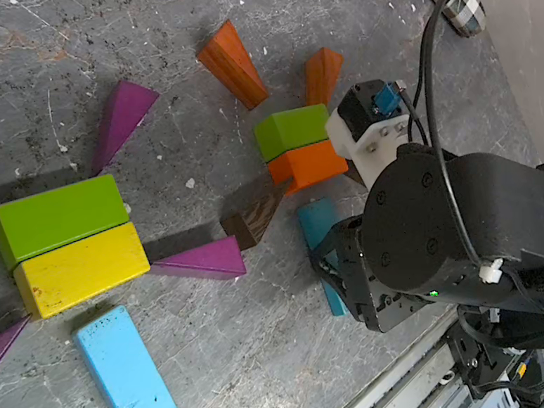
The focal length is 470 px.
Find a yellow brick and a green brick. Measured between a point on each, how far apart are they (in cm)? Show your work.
Yellow brick: pixel (94, 264), depth ≈ 25.7 cm
Green brick: pixel (38, 224), depth ≈ 24.5 cm
Offset across the image ≈ 3.2 cm
Depth offset = 25.7 - 24.5 = 1.2 cm
Straight-line distance = sqrt(offset across the image^2 + depth offset^2) = sqrt(3.2^2 + 1.2^2) = 3.4 cm
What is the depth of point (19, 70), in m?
0.287
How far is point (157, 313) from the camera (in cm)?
30.1
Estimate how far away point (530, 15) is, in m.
0.740
